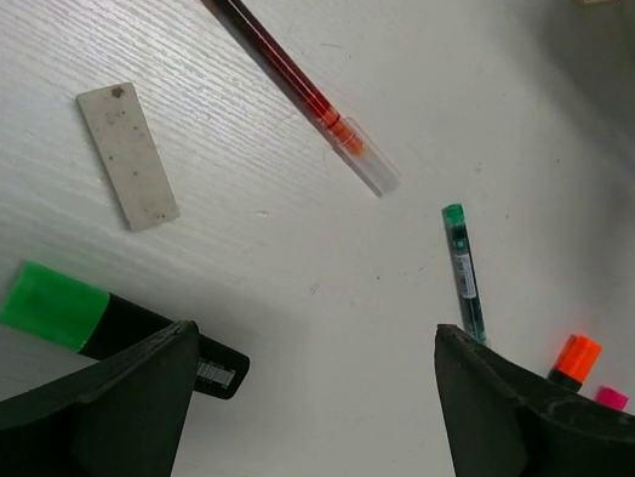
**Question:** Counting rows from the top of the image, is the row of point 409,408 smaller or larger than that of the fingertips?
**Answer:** larger

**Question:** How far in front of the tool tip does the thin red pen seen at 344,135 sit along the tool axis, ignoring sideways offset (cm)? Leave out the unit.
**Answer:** 11.8

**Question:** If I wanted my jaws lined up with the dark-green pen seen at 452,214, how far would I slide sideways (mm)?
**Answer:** right by 74

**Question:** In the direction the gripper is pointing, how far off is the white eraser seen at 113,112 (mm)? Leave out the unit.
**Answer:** 78

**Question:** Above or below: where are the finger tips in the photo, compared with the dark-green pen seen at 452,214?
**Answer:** below

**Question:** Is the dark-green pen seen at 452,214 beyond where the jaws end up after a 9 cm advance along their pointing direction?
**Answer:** yes

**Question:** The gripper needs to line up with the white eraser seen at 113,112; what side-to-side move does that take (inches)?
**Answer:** left by 3.0

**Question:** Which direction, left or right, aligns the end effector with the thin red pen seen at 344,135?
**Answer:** right

